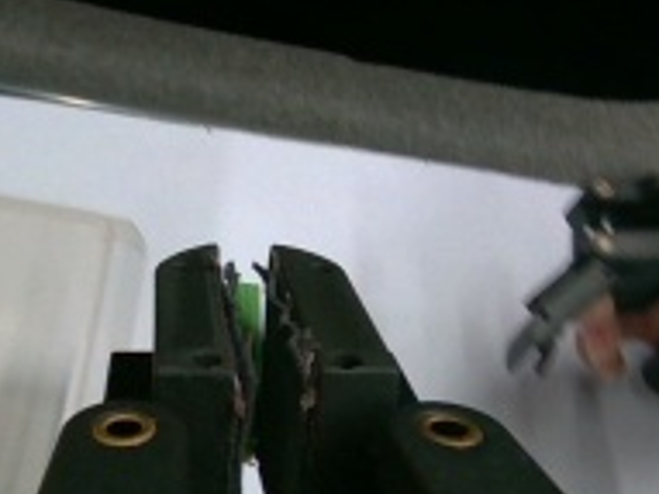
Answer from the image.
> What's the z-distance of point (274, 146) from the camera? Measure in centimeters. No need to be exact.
approx. 43 centimeters
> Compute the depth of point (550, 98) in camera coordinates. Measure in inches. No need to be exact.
approx. 61 inches
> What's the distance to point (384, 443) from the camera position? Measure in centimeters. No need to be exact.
approx. 8 centimeters
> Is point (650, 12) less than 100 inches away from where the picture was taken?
yes
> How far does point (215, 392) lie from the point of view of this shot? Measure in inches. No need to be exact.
approx. 3 inches
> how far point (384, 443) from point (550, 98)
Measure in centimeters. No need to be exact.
approx. 155 centimeters
